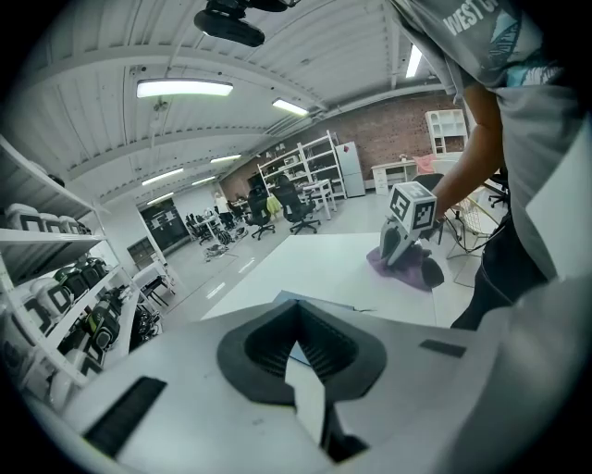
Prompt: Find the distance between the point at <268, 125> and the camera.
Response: 366.2 centimeters

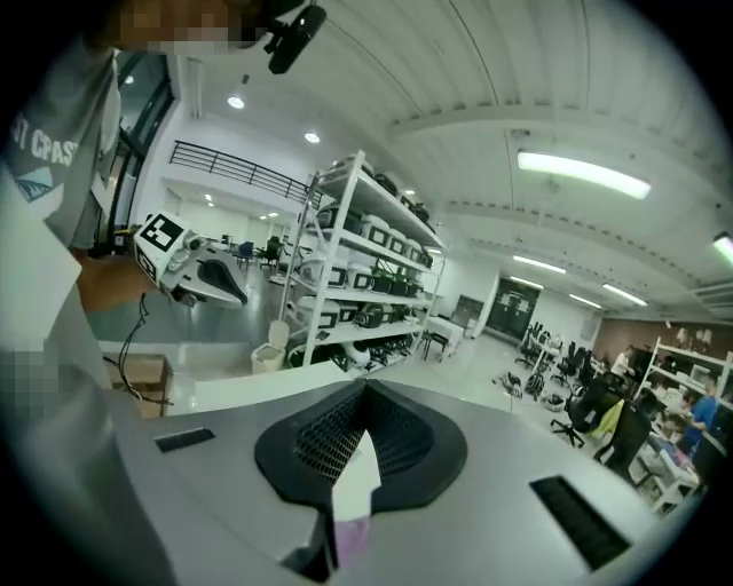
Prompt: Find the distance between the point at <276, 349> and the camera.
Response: 139.1 centimeters

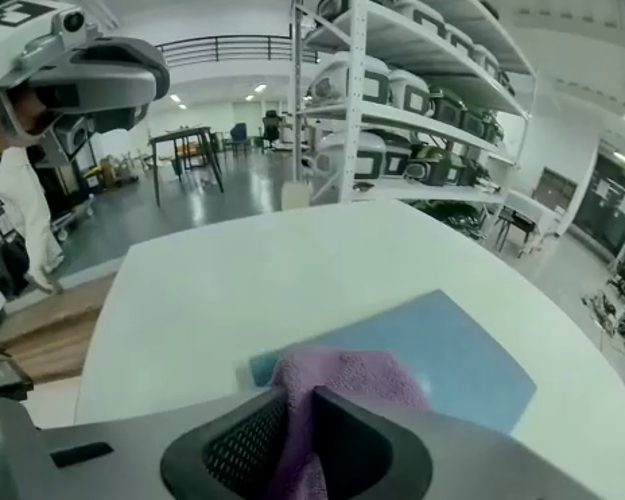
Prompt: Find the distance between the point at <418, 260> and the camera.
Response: 27.4 centimeters

